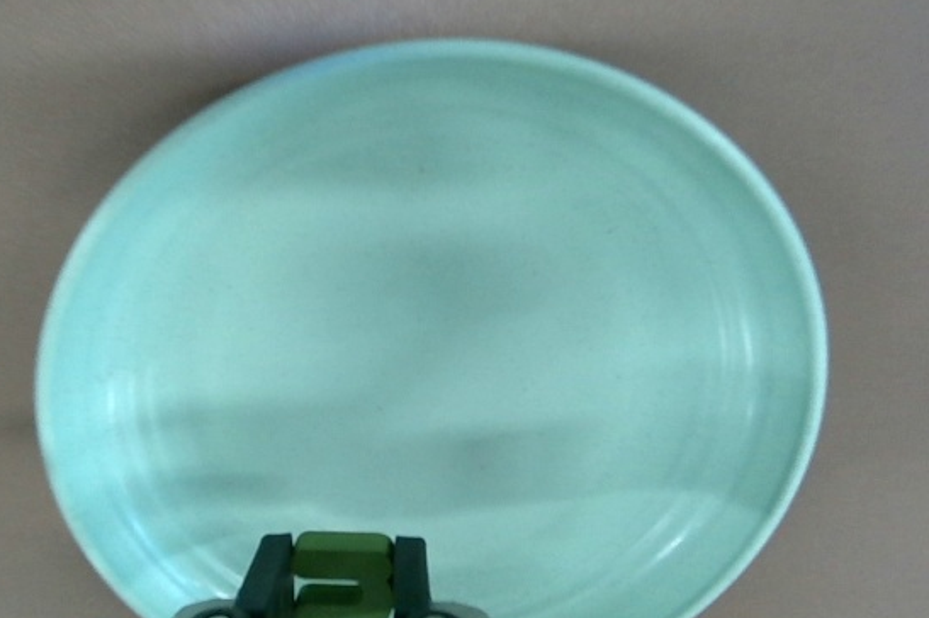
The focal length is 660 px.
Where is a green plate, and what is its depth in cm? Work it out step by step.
Location: (459, 292)
Edges: (48, 313), (824, 370)
Apparent size = sqrt((824 - 48)^2 + (370 - 313)^2) = 778 px
Actual size: about 18.5 cm
Depth = focal length * actual size / apparent size = 660 * 18.5 / 778 = 15.7 cm
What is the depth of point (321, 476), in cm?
19.6
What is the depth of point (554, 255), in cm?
17.0
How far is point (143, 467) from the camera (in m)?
0.186
